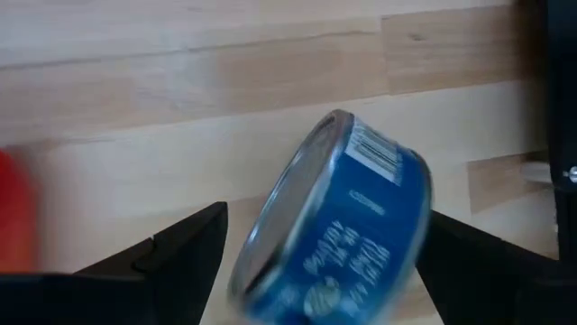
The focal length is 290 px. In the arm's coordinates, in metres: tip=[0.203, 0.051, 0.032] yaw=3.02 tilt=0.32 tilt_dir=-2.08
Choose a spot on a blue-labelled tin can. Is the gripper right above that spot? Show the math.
Blue-labelled tin can: pixel (338, 229)
Where the gripper would land: (316, 213)
Error right in the picture ≈ -0.002 m
Error up in the picture ≈ 0.004 m
Picture right, in the arm's axes = (cos(yaw), sin(yaw)) = (cos(3.02), sin(3.02)) = (-0.993, 0.121)
Picture up, in the arm's axes = (-sin(yaw), cos(yaw)) = (-0.121, -0.993)
Move = error right × picture right + error up × picture up = -0.002 × (-0.993, 0.121) + 0.004 × (-0.121, -0.993) = (0.002, -0.004) m
New position = tip + move = (0.203, 0.051) + (0.002, -0.004) = (0.205, 0.047) m
Distance to move = √(0.002² + (-0.004)²) = 0.004 m
Lined up (within 0.02 m)? 0.004 < 0.02, so yes
